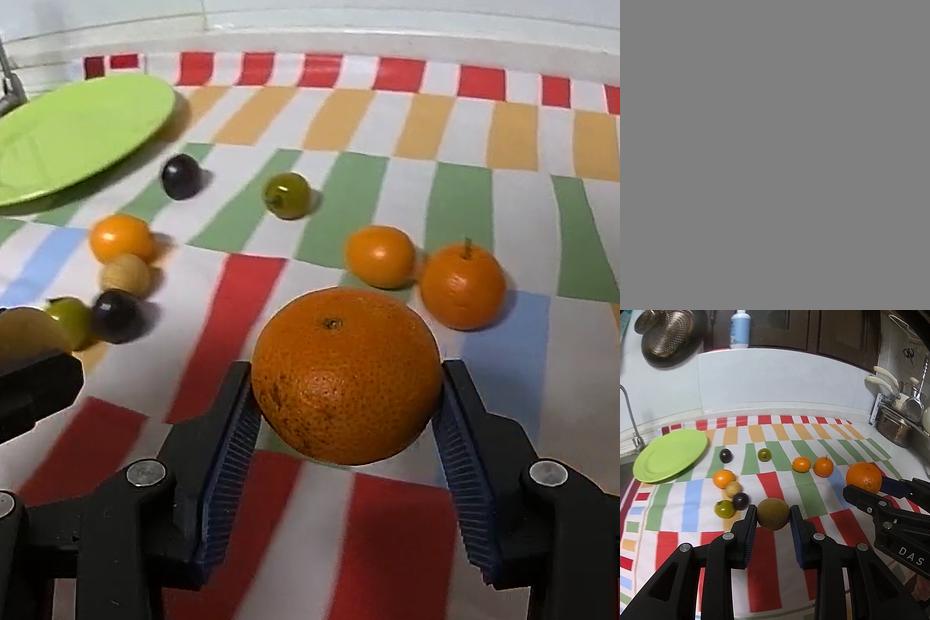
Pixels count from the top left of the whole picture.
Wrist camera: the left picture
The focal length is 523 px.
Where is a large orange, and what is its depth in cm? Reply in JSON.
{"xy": [346, 371], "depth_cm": 9.6}
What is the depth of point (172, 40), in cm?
49.9
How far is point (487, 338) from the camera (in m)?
0.23
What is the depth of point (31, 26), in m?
0.54
